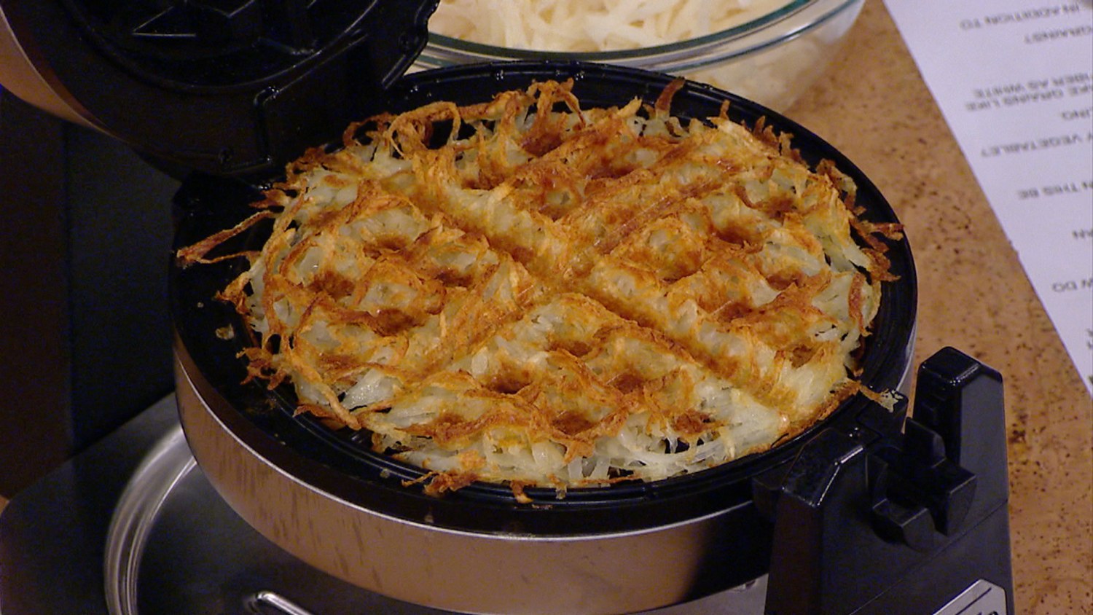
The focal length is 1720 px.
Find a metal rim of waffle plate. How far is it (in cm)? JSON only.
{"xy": [494, 499], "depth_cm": 43.9}
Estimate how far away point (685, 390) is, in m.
0.465
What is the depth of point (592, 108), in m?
0.571
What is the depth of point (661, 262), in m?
0.514
